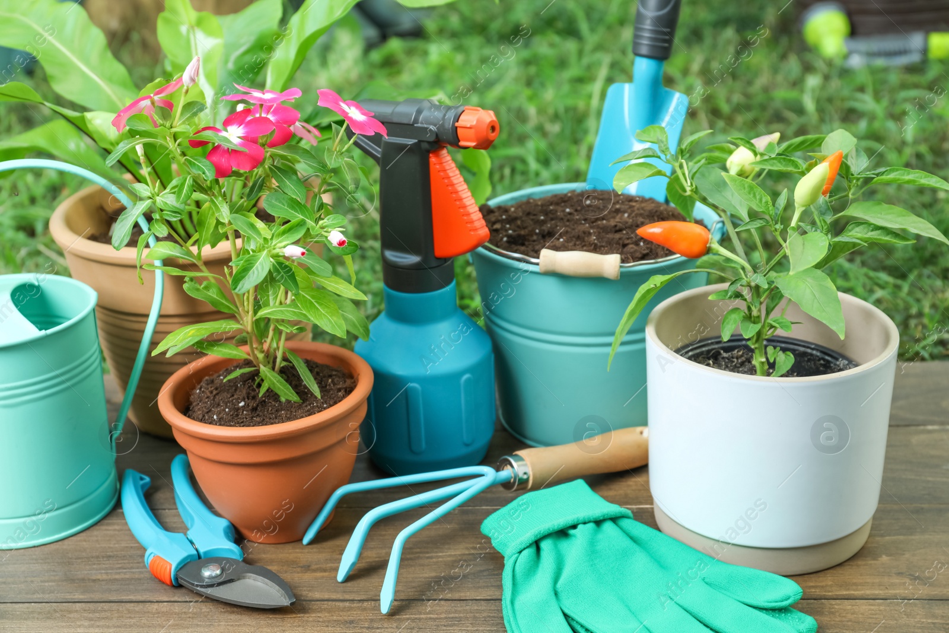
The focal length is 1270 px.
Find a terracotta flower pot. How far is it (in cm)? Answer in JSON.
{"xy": [131, 299], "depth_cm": 87.7}
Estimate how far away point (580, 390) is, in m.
0.890
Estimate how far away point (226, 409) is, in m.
0.798
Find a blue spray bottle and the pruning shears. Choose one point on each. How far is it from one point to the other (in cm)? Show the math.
Blue spray bottle: at (423, 292), depth ~ 86.0 cm
Pruning shears: at (197, 546), depth ~ 79.5 cm
Difference in the image plane ~ 21.2 cm
Depth difference = 86.0 - 79.5 = 6.5 cm
Total distance = sqrt(difference in the image plane**2 + depth difference**2) = sqrt(21.2**2 + 6.5**2) = 22.2 cm
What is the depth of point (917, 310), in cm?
109.4
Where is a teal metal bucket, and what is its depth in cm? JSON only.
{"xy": [569, 338], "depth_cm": 87.4}
